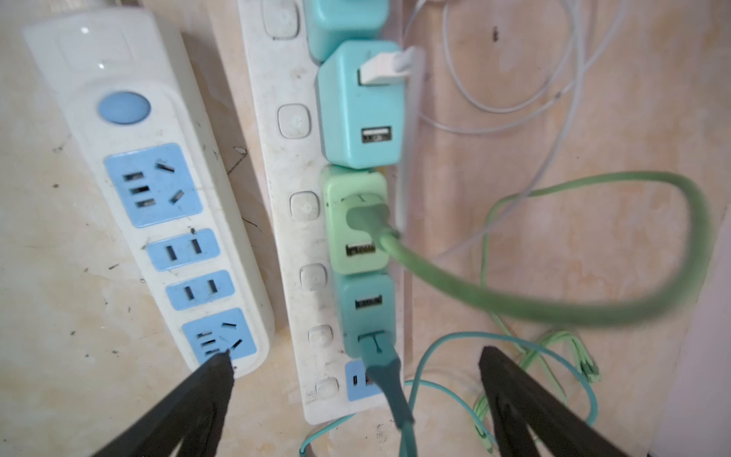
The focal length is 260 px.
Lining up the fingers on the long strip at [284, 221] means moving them 4 centimetres to the left and 2 centimetres up.
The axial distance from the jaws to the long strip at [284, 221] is 7 centimetres.
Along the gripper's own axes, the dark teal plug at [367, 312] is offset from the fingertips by 1 centimetre to the right, 0 centimetres up and 2 centimetres forward.
